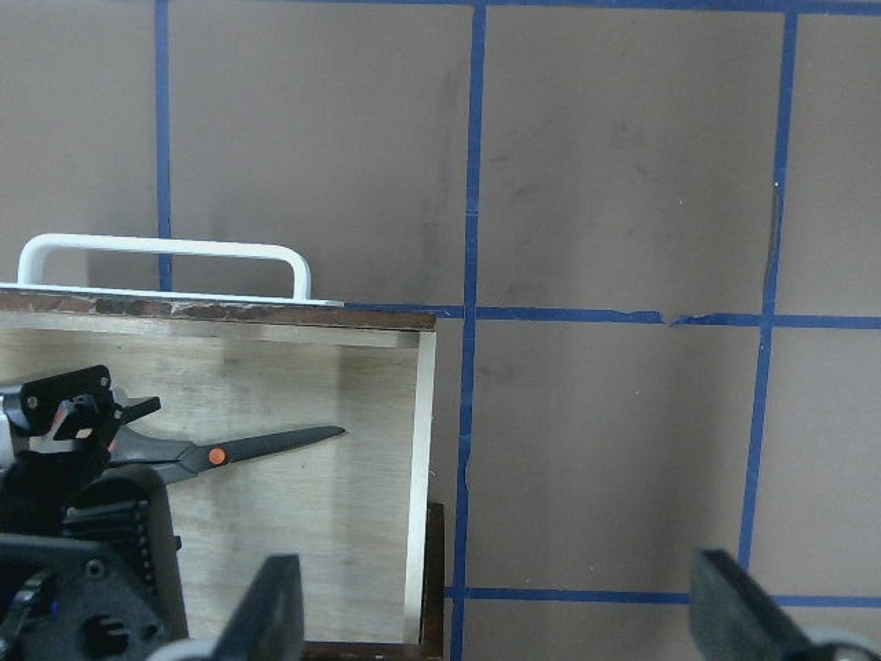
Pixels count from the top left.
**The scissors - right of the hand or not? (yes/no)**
no

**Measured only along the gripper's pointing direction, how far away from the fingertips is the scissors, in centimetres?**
22.5 cm

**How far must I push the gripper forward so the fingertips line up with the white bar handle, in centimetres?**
21.5 cm

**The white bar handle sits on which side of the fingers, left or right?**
left

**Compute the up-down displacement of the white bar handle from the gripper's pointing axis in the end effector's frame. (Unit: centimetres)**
8.9 cm up

